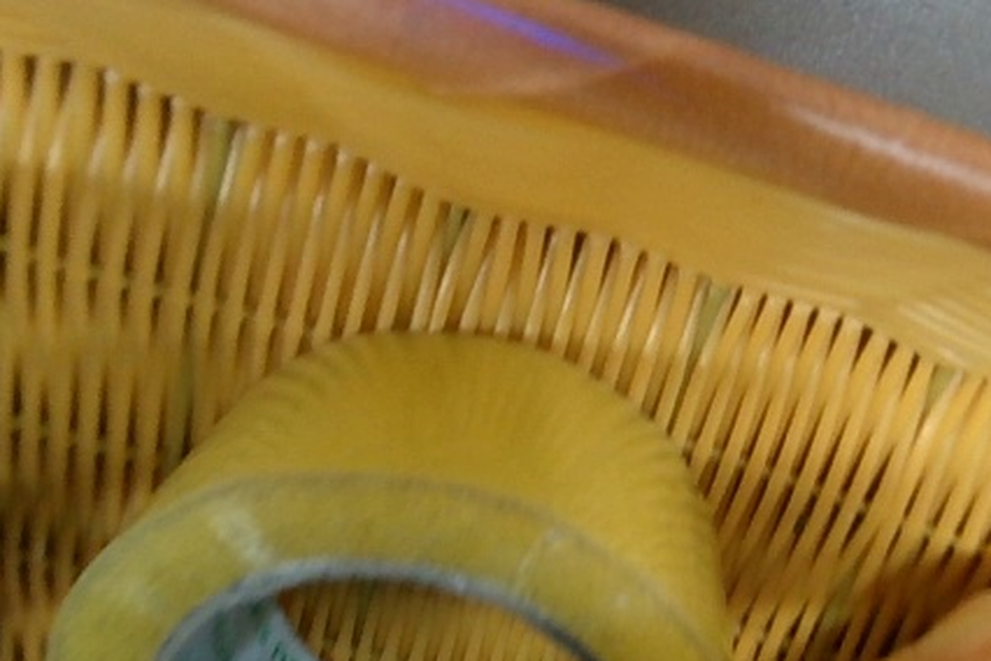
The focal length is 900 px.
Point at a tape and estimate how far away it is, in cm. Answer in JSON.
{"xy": [468, 471], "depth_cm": 12.1}
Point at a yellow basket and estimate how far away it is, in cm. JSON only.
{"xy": [222, 129], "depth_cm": 14.1}
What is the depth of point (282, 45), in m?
0.109
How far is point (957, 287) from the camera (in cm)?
12.5
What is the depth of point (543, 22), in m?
0.104
